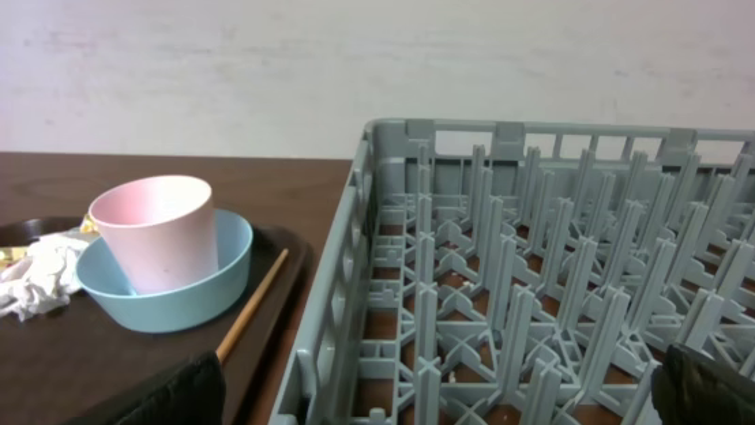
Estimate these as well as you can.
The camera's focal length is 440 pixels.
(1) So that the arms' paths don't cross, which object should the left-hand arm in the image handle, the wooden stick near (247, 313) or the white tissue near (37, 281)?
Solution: the white tissue
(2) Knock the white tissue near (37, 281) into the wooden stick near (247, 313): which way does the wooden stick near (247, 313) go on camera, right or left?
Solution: right
